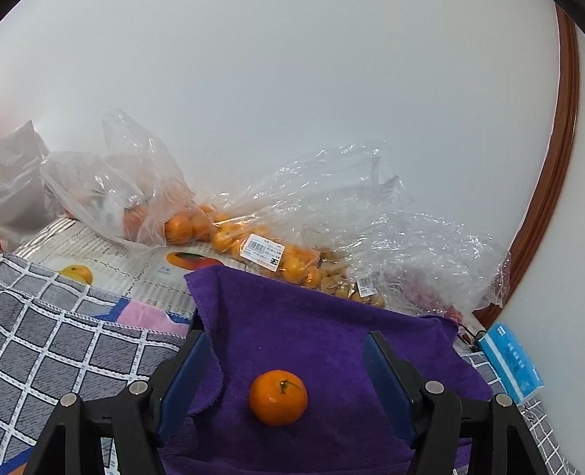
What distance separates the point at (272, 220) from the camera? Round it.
It's roughly 15 inches from the lens.
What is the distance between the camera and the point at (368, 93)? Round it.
Somewhere near 15 inches.
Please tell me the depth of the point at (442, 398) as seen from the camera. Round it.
The point at (442, 398) sits about 2 inches away.
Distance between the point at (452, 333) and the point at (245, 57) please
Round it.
My estimate is 22 inches.
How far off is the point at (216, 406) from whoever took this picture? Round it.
6 inches from the camera.
